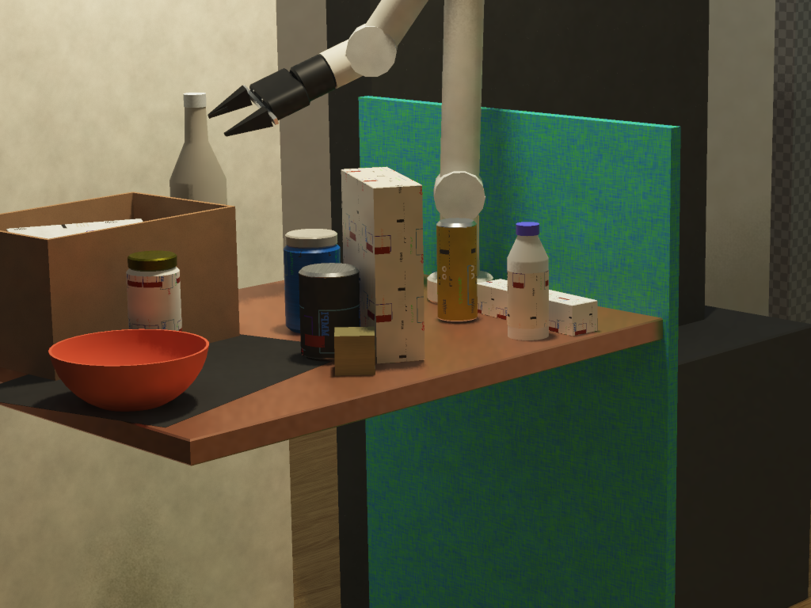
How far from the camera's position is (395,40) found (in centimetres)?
276.6

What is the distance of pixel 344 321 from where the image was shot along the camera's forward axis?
2.443 metres

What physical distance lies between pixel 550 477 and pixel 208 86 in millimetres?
806

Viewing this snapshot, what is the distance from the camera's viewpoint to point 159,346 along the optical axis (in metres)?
2.343

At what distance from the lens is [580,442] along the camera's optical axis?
2803 mm

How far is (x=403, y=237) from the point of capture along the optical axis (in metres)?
2.412

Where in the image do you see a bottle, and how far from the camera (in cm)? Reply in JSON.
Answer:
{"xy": [527, 285], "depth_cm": 253.2}

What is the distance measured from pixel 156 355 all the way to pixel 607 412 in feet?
2.331

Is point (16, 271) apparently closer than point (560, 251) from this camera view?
Yes

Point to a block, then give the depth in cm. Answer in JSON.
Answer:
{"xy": [354, 351], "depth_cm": 237.9}

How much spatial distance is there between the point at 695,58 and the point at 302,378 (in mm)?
1741

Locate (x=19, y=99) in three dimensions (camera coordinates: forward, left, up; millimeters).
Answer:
(2850, 549, 291)

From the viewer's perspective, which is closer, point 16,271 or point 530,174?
point 16,271

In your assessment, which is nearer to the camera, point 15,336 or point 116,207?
point 15,336

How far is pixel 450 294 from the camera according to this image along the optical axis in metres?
2.637

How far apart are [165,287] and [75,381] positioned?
20.5 centimetres

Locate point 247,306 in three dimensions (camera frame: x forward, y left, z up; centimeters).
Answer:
(277.4, 21.9, -0.4)

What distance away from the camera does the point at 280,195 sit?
3217mm

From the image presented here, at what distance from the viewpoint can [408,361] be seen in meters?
2.446
